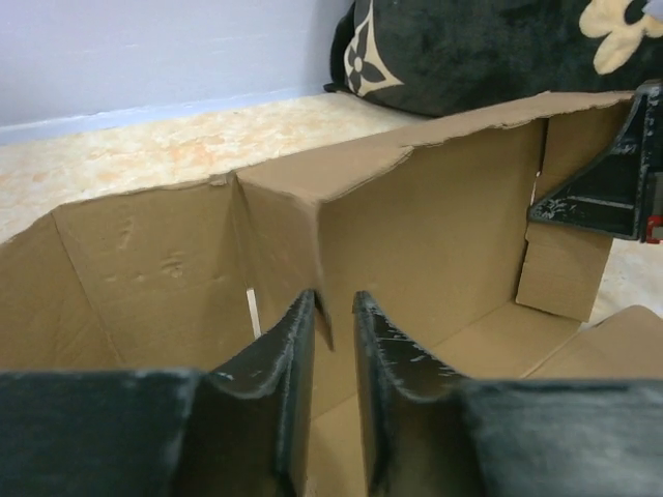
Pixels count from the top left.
Is the cardboard near [132, 280] less than 4 centimetres from the gripper's fingertips?
Nope.

